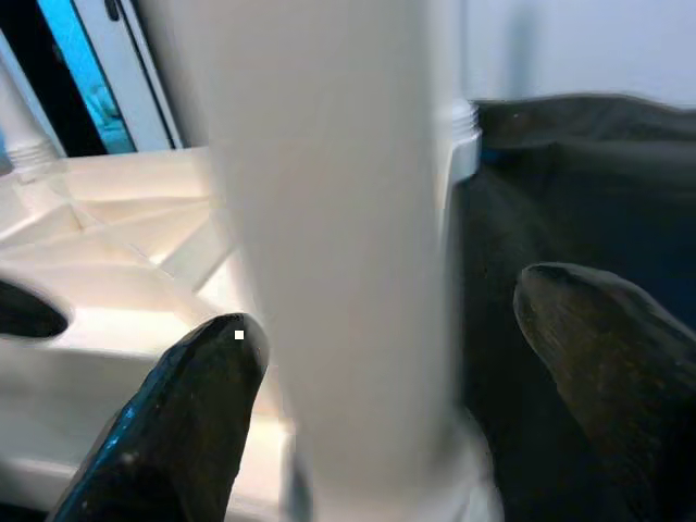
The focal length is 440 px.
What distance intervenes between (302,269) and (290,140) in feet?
0.09

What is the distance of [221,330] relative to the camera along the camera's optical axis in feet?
0.29

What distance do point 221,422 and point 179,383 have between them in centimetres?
1.4

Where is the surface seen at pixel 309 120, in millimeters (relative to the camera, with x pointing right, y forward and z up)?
(-7, 79, 25)

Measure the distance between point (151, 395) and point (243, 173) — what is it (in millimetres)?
43

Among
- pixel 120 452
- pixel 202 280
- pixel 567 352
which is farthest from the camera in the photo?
pixel 202 280

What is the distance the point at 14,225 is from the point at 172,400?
381 millimetres

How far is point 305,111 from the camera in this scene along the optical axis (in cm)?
7.8

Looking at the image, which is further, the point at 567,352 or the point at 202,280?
the point at 202,280

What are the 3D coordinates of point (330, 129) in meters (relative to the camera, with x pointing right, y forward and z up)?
(-0.004, 0.080, 0.023)

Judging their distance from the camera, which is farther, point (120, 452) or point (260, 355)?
point (260, 355)

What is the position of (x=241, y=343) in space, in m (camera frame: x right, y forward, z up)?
(-0.023, 0.092, -0.018)

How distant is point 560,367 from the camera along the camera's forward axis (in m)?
0.08

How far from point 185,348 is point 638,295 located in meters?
0.08

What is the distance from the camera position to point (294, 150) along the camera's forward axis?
0.08 metres

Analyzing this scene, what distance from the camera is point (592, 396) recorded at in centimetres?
7.3

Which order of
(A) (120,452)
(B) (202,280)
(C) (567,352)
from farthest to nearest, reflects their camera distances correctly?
(B) (202,280) → (C) (567,352) → (A) (120,452)

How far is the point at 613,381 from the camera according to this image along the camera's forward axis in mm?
68

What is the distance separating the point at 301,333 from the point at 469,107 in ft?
1.04

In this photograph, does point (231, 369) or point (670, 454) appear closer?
point (670, 454)

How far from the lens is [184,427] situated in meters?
0.07

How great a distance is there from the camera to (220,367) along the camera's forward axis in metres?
0.08

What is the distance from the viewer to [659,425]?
0.199ft
